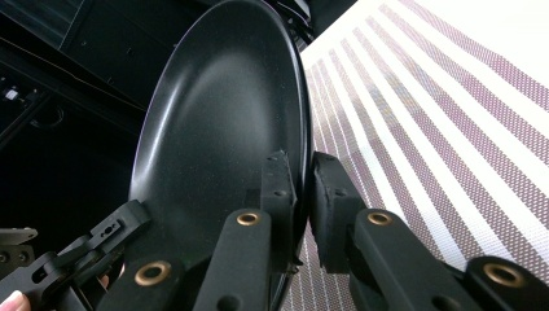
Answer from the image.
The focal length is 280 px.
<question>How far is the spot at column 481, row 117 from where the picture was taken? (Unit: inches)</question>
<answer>Approximately 8.6 in.</answer>
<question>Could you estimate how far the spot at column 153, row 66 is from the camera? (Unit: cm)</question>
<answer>It's about 170.5 cm away.</answer>
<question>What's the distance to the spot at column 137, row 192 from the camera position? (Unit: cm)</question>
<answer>About 24.3 cm from the camera.</answer>
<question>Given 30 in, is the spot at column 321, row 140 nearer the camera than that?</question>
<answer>Yes.</answer>
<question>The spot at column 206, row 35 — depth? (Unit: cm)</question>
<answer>I'd estimate 21.6 cm.</answer>
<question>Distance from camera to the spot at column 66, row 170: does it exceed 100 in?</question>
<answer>No.</answer>
